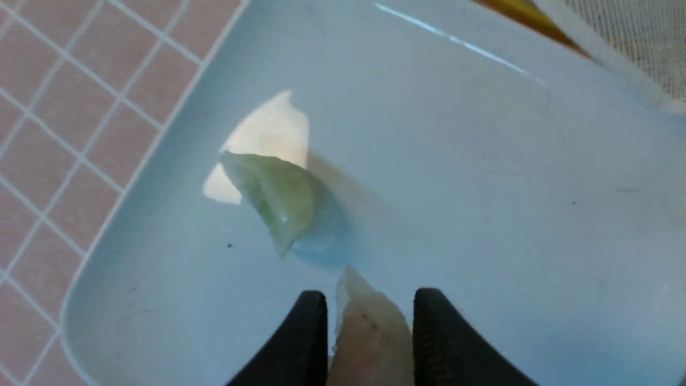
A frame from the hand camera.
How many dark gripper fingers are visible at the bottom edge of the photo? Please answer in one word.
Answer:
Two
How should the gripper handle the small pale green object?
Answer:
It should grasp the object gently by its sides, applying only light pressure to avoid crushing it.
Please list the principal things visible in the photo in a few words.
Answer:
Pale green wedge-shaped item, whitish tray, tiled surface, woven-textured item, dark gripper fingers, translucent pinkish item.
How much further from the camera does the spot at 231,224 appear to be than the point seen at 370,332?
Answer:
0.148 m
